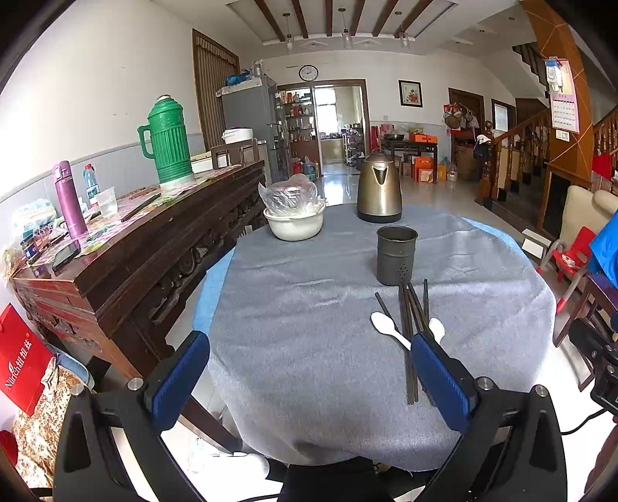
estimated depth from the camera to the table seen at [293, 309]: 17.0 in
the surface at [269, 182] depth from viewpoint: 103.6 in
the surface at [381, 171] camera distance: 26.1 in
